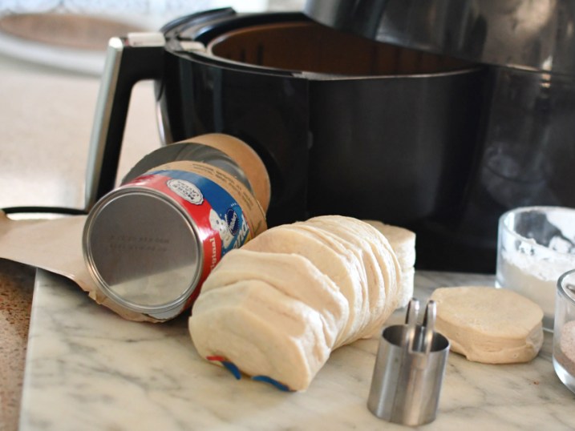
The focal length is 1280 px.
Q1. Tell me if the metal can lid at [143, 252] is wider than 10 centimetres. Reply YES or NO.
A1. NO

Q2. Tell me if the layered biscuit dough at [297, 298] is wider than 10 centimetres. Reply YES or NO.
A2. NO

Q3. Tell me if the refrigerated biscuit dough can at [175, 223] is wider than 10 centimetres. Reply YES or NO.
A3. NO

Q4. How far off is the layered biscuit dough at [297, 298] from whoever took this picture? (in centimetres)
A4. 67.3

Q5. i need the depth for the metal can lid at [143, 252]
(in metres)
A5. 0.723

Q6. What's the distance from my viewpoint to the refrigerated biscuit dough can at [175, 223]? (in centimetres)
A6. 71.4

